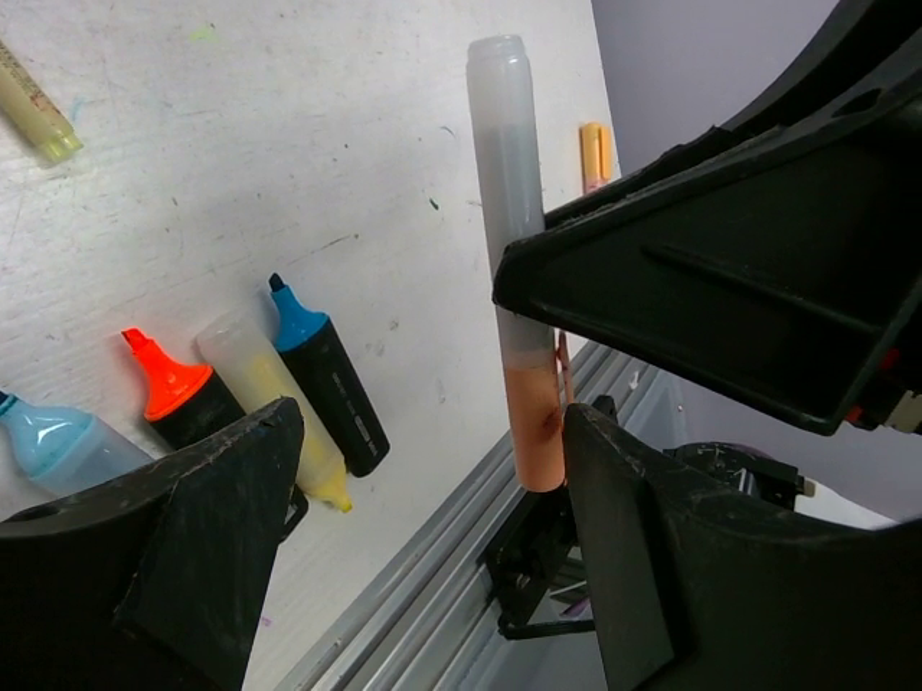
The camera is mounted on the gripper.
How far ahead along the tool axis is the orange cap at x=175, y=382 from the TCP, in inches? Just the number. 1.1
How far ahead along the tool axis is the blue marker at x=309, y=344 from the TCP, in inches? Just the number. 2.5
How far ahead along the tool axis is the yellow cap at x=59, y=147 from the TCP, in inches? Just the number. 2.7
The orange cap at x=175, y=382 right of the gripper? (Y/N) N
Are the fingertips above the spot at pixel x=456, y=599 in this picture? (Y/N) Y
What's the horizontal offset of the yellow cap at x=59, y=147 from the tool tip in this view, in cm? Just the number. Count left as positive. 11.0
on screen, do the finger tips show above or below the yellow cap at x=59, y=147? below
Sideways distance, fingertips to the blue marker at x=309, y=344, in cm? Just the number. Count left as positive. 5.1
